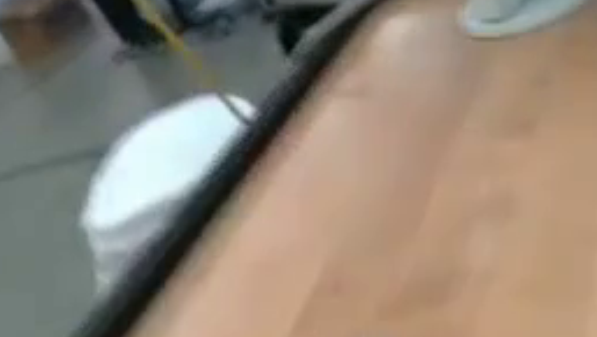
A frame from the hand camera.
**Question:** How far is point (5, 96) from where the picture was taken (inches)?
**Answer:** Maybe 211.8 inches.

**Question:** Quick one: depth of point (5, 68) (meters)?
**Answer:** I'd estimate 5.844 meters.

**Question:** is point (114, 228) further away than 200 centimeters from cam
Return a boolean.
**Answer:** False

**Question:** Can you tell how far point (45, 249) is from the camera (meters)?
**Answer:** 2.897 meters.

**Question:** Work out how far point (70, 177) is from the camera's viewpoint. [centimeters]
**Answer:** 351.6 centimeters or so.

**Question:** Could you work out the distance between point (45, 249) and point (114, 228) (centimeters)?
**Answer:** The distance is about 177.0 centimeters.

